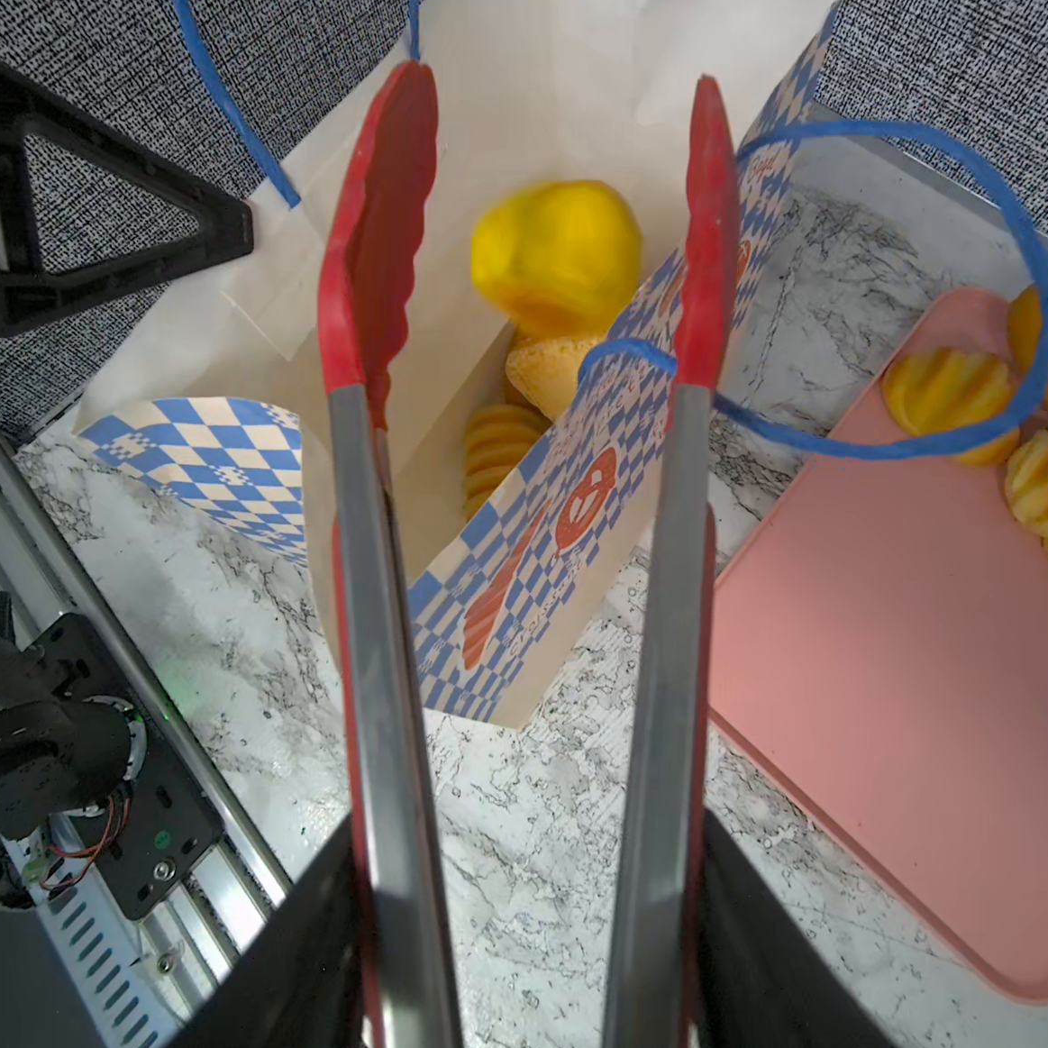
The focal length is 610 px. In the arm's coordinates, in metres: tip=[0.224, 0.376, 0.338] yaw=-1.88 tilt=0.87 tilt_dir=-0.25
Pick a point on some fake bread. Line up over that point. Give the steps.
Fake bread: at (554, 369)
Going straight down, the gripper lands at: (564, 787)
Error right in the picture: about 0.002 m
Error up in the picture: about 0.222 m
Picture right, in the arm's axes = (cos(yaw), sin(yaw)) = (cos(-1.88), sin(-1.88)) = (-0.304, -0.953)
Picture up, in the arm's axes = (-sin(yaw), cos(yaw)) = (0.953, -0.304)
Move = error right * picture right + error up * picture up = 0.002 * (-0.304, -0.953) + 0.222 * (0.953, -0.304) = (0.211, -0.069) m
Target = tip + move = (0.224, 0.376) + (0.211, -0.069) = (0.435, 0.307) m
Distance to move = sqrt(0.211^2 + (-0.069)^2) = 0.222 m
Already lined up (within 0.02 m)? 0.222 >= 0.02, so no
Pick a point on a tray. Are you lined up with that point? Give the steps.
Tray: at (956, 709)
Going straight down, the gripper lands at: (564, 787)
Error right in the picture: about 0.250 m
Error up in the picture: about 0.040 m
Picture right, in the arm's axes = (cos(yaw), sin(yaw)) = (cos(-1.88), sin(-1.88)) = (-0.304, -0.953)
Picture up, in the arm's axes = (-sin(yaw), cos(yaw)) = (0.953, -0.304)
Move = error right * picture right + error up * picture up = 0.250 * (-0.304, -0.953) + 0.040 * (0.953, -0.304) = (-0.038, -0.250) m
Target = tip + move = (0.224, 0.376) + (-0.038, -0.250) = (0.186, 0.126) m
Distance to move = sqrt((-0.038)^2 + (-0.250)^2) = 0.253 m
Lined up (within 0.02 m)? 0.253 >= 0.02, so no
